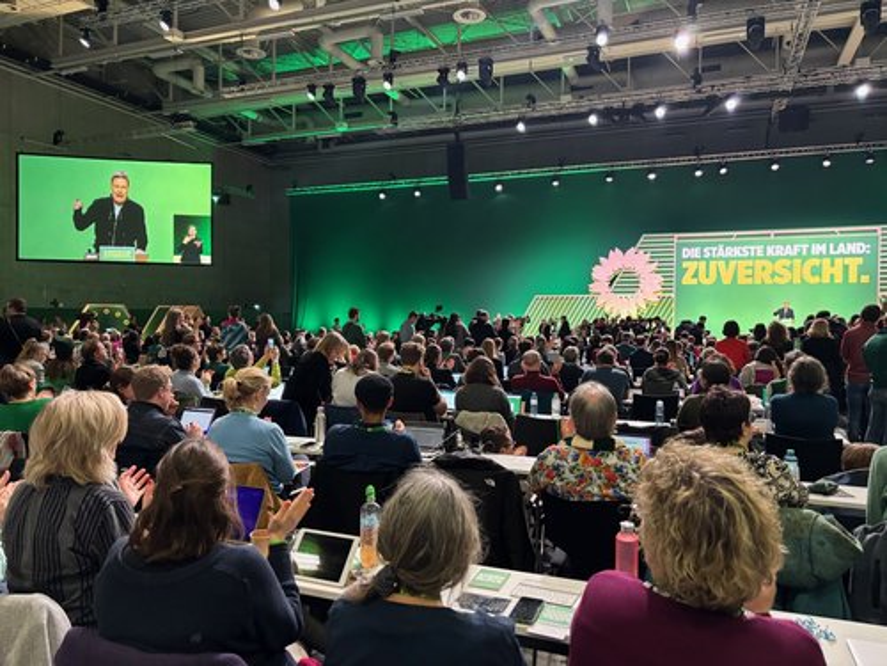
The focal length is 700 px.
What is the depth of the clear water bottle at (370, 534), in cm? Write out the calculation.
Endpoints: (370, 484), (368, 571)
Physical size ≈ 30.8 cm
Apparent size = √((370 − 368)² + (571 − 484)²) = 87 px
Depth = focal length × physical size ÷ apparent size = 700 × 30.8 ÷ 87 = 247.8 cm
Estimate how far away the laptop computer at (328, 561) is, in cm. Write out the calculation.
Endpoints: (290, 547), (354, 560)
Physical size ≈ 22.8 cm
Apparent size = √((354 − 290)² + (560 − 547)²) = 65 px
Depth = focal length × physical size ÷ apparent size = 700 × 22.8 ÷ 65 = 245.5 cm
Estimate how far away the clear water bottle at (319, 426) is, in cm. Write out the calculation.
Endpoints: (320, 406), (320, 446)
Physical size ≈ 29.4 cm
Apparent size = 446 − 406 = 40 px
Depth = focal length × physical size ÷ apparent size = 700 × 29.4 ÷ 40 = 514.5 cm
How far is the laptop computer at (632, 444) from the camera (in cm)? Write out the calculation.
Endpoints: (615, 438), (650, 441)
Physical size ≈ 21.8 cm
Apparent size = √((650 − 615)² + (441 − 438)²) = 35 px
Depth = focal length × physical size ÷ apparent size = 700 × 21.8 ÷ 35 = 436.0 cm
